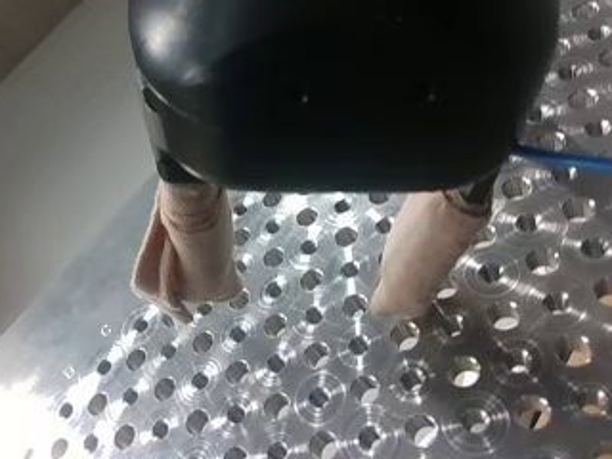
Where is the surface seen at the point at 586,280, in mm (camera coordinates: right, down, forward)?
(77, 14, 165)

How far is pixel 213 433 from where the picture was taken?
182 mm

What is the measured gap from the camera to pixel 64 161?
1.628 metres

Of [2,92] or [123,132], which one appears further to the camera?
[2,92]

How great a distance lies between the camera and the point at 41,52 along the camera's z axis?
2.121 m

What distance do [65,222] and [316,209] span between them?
138.6 cm

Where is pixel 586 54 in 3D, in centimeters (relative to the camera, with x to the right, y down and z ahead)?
(9.7, -6.1, 21.0)

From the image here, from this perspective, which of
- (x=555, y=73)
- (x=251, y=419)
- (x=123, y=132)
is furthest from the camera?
(x=123, y=132)

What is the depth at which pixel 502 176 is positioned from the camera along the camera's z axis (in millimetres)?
195

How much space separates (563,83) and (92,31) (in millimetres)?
2099

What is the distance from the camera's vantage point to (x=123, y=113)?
1.645m

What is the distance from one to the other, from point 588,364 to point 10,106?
2173 millimetres

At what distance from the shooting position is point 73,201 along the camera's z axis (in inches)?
59.14

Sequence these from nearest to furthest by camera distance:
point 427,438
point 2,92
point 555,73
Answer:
1. point 427,438
2. point 555,73
3. point 2,92

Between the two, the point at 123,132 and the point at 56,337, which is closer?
the point at 56,337

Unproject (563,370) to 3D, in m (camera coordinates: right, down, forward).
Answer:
(0.066, 0.036, 0.153)

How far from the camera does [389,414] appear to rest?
0.164 metres

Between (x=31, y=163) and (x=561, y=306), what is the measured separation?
1782 mm

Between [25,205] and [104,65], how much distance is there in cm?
54.7

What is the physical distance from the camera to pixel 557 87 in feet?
0.680

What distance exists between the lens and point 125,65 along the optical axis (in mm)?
1796

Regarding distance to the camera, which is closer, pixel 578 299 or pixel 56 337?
pixel 578 299

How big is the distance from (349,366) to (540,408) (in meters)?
0.054
